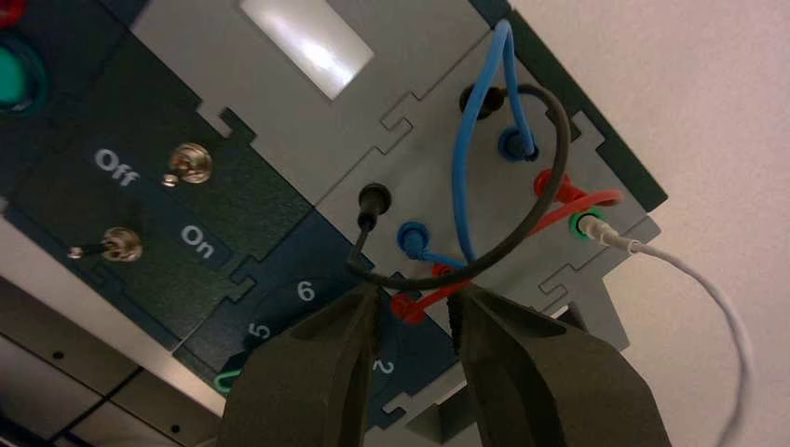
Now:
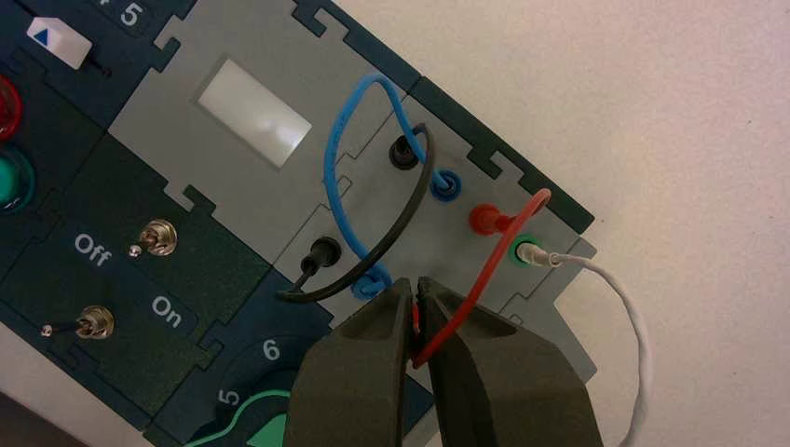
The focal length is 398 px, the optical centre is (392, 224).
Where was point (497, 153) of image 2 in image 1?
[579, 113]
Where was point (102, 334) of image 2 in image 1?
[130, 257]
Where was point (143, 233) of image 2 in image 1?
[175, 158]
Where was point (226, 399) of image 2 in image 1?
[257, 332]
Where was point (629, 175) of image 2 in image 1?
[691, 141]
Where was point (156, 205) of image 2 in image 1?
[187, 125]
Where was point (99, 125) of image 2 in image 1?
[119, 21]
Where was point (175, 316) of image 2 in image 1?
[206, 247]
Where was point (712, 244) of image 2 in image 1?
[756, 223]
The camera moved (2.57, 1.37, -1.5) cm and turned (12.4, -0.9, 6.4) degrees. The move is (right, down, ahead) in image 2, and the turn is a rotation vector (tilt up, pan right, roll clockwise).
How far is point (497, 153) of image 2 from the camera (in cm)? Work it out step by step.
Same point in image 1: (579, 113)
Lens distortion: small
With the camera's turn undone = (579, 113) rotated by (-12.4, 0.9, -6.4) degrees = (570, 182)
Shift in x = 570 - 497 = 73 px
Pixels from centre = 570 - 392 = 178 px
Depth = (focal length × move right - pixels from centre × move ahead) / shift = (398 × 2.57 - 178 × (-1.5)) / 73 = (1022.86 - (-267)) / 73 = 1289.86 / 73 = 17.7 cm
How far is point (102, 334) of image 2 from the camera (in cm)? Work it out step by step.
Same point in image 1: (130, 257)
Lens distortion: small
With the camera's turn undone = (130, 257) rotated by (-12.4, 0.9, -6.4) degrees = (136, 376)
Shift in y = 376 - 334 = 42 px
Pixels from centre = 376 - 224 = 152 px
Depth = (focal length × move down - pixels from centre × move ahead) / shift = (398 × 1.37 - 152 × (-1.5)) / 42 = (545.26 - (-228)) / 42 = 773.26 / 42 = 18.4 cm
